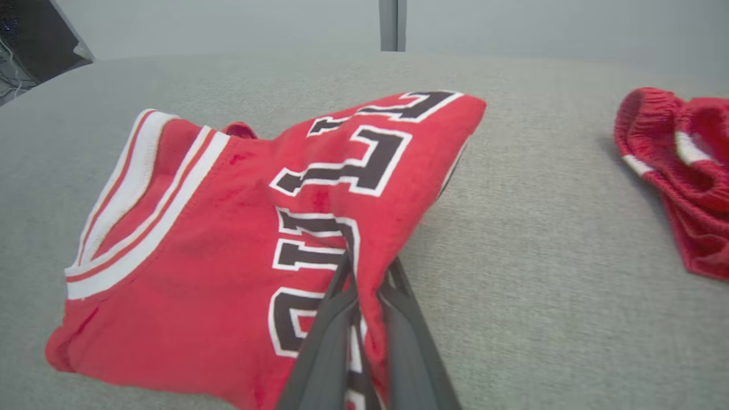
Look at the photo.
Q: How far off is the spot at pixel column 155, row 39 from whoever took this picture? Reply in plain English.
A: Looks like 783 millimetres.
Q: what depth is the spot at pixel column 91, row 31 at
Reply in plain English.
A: Close to 812 millimetres.
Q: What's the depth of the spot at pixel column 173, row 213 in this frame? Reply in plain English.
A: The depth is 137 millimetres.
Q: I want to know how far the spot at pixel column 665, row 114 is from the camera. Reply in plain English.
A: I'd estimate 169 millimetres.
